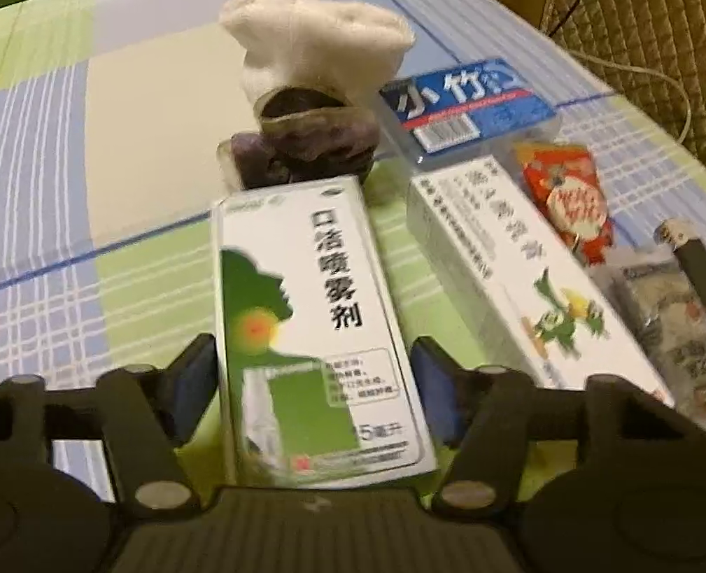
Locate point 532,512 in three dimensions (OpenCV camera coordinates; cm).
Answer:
(2.2, 2.9, 5.8)

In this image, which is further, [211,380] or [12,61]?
[12,61]

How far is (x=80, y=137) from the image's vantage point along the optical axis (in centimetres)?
25.1

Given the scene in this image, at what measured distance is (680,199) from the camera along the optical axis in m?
0.234

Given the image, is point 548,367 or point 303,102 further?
point 303,102

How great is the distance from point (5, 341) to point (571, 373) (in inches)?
8.36

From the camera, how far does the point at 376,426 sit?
133 millimetres

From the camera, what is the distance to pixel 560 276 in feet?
0.571

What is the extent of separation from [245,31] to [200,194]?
0.251 ft

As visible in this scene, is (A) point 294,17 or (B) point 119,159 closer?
(A) point 294,17

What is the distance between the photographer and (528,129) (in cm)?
22.0

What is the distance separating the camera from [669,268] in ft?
0.595

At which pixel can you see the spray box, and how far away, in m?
(321, 328), 0.154 m

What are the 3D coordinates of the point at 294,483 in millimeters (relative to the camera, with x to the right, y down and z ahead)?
(-14, 51, 128)

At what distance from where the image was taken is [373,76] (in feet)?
0.676

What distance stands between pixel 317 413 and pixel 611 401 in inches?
3.12

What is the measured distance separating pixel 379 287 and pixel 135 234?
11.9cm

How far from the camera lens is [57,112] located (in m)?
0.264
